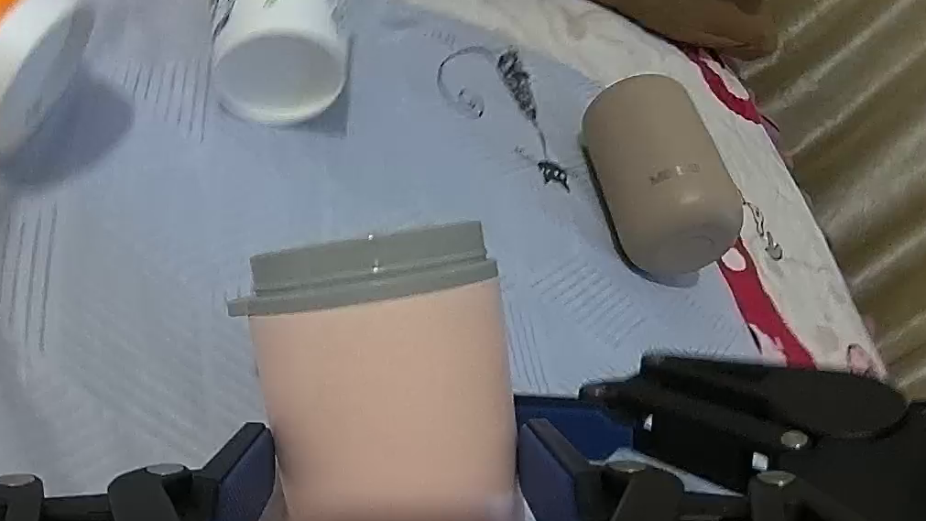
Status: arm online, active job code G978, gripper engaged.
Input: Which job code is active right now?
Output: G978
Input: Give me the depth of the object at (282,15). (Unit: centimeters)
Output: 24.2 centimetres
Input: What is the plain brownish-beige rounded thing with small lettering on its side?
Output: A bottle or tumbler-like container
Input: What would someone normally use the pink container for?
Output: Holding drinks or other contents
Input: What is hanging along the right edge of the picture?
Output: A shiny gold-brown curtain or fabric
Input: length the grey lid at (373,270) please
(Unit: centimeters)
Output: 5.0 centimetres
